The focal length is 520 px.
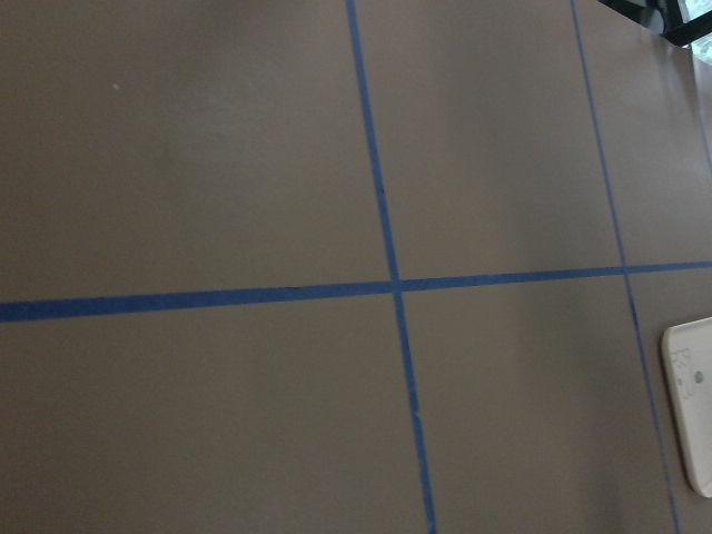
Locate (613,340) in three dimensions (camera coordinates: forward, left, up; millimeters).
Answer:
(671, -334, -93)

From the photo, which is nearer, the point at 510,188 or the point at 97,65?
the point at 97,65

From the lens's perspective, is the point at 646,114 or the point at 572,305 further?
the point at 646,114

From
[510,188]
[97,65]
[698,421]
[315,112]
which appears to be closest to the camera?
[97,65]

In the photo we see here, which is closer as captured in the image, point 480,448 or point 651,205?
point 480,448

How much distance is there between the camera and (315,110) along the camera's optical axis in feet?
1.367

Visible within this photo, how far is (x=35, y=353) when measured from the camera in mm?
272

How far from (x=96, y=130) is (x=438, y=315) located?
307 millimetres

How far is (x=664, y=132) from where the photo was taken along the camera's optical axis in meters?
0.900

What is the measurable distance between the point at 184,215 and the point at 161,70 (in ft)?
0.321

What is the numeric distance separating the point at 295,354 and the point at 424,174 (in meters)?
0.219

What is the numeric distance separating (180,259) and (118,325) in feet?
0.181

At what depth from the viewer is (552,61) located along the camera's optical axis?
0.681 metres

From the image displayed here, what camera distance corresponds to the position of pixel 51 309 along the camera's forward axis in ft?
0.918

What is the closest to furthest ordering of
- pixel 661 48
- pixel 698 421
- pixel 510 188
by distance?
pixel 510 188 < pixel 698 421 < pixel 661 48

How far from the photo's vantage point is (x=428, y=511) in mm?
426

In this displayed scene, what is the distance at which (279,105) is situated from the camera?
0.396m

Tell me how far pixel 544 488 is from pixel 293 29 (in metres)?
0.497

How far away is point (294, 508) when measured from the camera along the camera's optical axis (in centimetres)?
35.2

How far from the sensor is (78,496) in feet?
0.902

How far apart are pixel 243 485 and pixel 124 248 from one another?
0.167 m

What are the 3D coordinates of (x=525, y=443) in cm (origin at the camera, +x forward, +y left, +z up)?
(52.1, -17.1, -17.6)

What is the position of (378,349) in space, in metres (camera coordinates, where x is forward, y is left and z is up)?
(0.419, -0.018, -0.065)
